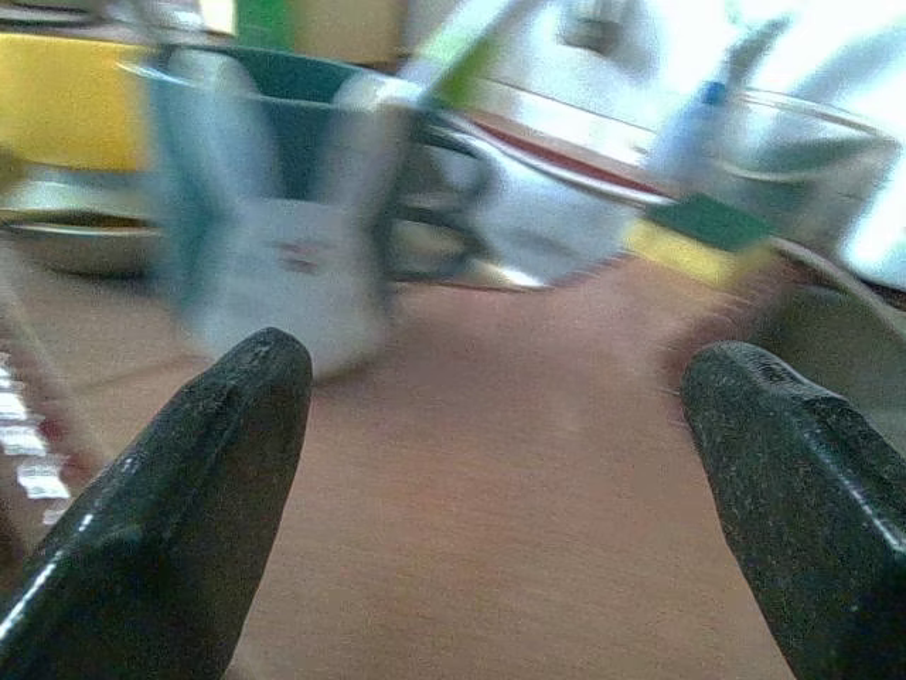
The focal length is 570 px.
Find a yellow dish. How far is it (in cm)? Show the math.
Pixel: (71, 109)
Endpoints: (72, 38), (72, 167)
Apparent size = 167 − 38 = 129 px
Physical size ≈ 4.8 cm
Distance = focal length × physical size ÷ apparent size = 570 × 4.8 ÷ 129 = 21.2 cm
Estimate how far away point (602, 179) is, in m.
0.513
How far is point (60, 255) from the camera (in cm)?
21.6
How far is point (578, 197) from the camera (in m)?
0.530
